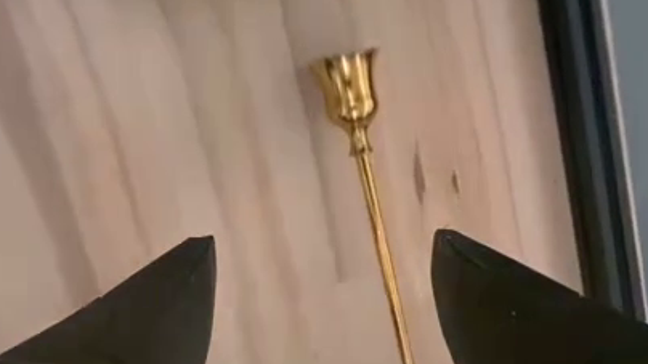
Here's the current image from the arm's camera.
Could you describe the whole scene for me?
A thin golden rod with a flared, cup-like end rests on light wood, running down toward the bottom of the view. Two black gripper fingers reach in from the lower left and lower right. Along the right side there is a dark edge with a grey-blue area beyond it.
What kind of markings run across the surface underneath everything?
It has soft, streaky wood grain with a couple of small dark marks.
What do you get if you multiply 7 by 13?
7 times 13 is 91.
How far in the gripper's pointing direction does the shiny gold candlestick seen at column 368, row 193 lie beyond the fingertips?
Around 14.2 cm
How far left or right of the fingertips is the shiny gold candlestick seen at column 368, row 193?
Right: 3.3 cm
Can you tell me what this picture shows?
A slender, shiny gold object with a cup-shaped end lies on a pale wooden surface between two dark gripper fingers.
